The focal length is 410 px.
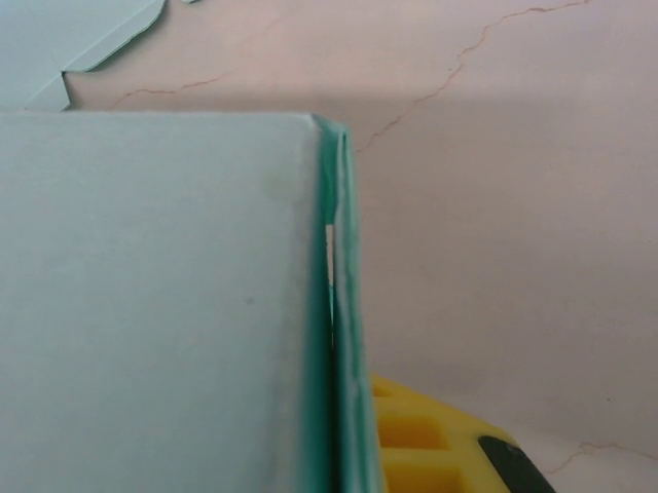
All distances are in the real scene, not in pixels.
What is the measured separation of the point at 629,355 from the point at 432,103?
14.4cm

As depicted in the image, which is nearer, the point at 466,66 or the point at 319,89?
the point at 466,66

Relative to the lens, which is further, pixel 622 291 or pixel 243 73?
pixel 243 73

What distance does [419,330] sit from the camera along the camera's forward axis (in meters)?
0.176

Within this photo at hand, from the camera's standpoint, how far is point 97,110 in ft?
0.920

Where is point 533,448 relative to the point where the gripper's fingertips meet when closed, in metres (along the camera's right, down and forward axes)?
(0.076, 0.042, 0.057)

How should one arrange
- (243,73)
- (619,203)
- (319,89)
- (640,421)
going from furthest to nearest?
(243,73)
(319,89)
(619,203)
(640,421)

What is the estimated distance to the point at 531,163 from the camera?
186 millimetres

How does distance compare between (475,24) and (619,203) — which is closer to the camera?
(619,203)

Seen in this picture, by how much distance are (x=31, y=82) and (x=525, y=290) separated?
37.1 cm

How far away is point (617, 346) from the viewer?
154 millimetres

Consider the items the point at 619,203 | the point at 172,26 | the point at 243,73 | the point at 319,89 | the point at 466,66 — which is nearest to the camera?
the point at 619,203

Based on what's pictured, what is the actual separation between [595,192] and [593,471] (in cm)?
11.1

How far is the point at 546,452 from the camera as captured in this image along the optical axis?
0.149 metres

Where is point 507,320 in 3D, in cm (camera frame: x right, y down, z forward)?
(7.5, 3.1, 16.8)

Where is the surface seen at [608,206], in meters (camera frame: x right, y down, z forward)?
(0.120, -0.017, 0.171)

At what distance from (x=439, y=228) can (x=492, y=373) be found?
6.7 centimetres

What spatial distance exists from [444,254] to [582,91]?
0.104m

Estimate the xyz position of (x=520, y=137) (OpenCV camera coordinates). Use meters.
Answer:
(0.093, -0.052, 0.192)

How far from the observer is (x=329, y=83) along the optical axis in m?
0.233

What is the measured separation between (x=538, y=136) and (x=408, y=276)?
91 millimetres

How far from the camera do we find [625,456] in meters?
0.143

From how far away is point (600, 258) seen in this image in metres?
0.166

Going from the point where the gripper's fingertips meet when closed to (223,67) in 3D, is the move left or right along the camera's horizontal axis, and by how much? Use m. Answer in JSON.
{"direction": "left", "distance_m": 0.068}

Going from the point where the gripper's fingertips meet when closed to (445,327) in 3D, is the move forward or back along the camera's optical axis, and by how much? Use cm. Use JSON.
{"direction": "forward", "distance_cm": 7.9}

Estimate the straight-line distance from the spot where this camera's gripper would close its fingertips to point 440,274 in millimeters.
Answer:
102

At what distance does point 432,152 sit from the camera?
202mm
